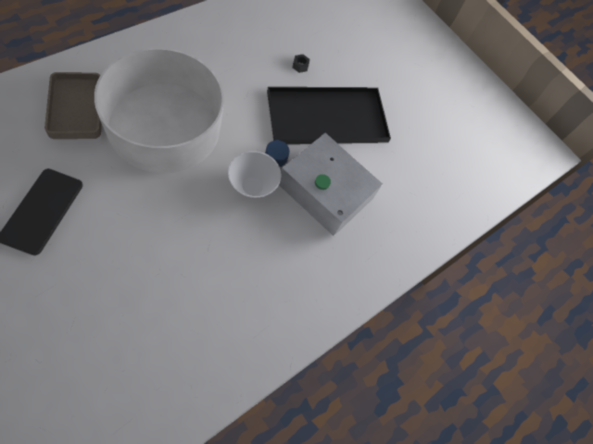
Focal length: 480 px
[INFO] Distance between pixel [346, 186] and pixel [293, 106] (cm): 22.4 cm
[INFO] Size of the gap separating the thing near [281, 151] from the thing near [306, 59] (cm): 19.1 cm
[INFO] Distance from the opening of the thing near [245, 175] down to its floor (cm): 4.3 cm
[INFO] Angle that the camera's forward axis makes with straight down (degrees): 27°
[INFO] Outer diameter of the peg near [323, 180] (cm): 2.7 cm
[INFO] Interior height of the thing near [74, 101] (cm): 1.4 cm
